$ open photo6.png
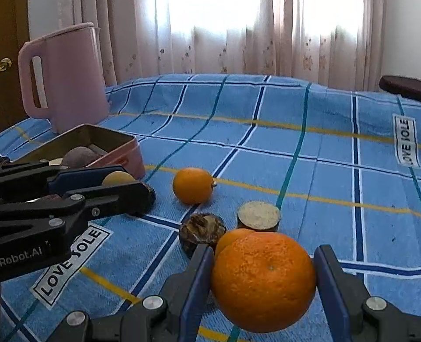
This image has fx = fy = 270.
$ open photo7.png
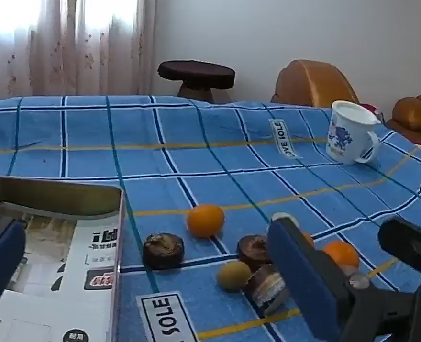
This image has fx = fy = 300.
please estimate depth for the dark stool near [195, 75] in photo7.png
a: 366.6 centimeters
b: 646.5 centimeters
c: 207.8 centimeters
c
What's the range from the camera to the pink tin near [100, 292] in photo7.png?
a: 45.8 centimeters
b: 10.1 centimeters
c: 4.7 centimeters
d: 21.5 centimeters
d
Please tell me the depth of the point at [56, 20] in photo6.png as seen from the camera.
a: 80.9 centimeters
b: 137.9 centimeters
a
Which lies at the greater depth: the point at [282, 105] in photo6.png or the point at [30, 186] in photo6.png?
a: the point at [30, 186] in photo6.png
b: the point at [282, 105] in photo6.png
b
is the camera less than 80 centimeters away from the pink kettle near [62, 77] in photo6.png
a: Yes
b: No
a
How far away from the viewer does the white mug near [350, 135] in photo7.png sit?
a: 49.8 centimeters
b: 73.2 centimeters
a
